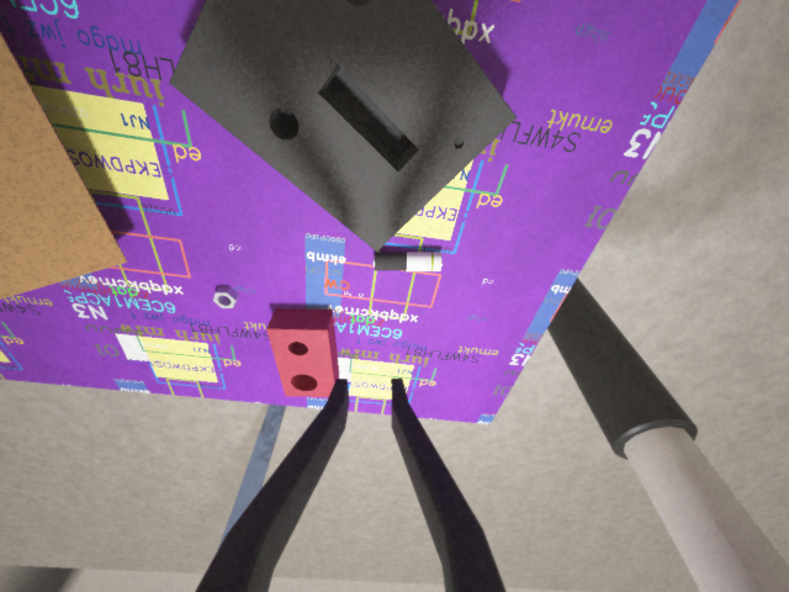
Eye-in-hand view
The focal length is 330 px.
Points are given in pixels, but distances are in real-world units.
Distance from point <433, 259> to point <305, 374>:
16 cm
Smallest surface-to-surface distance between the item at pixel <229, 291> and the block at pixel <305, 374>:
3 cm
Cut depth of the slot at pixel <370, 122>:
3 cm
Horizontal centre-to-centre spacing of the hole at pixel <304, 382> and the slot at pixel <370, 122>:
23 cm
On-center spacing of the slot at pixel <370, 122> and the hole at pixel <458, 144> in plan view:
5 cm
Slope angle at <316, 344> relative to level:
0°
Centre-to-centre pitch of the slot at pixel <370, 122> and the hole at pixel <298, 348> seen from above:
19 cm
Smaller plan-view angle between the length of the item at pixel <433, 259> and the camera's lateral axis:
0°
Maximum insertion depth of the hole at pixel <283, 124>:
2 cm
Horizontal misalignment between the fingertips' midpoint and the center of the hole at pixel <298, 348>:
11 cm
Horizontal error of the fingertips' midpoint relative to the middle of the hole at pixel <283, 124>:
10 cm
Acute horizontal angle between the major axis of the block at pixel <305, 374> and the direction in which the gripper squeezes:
88°
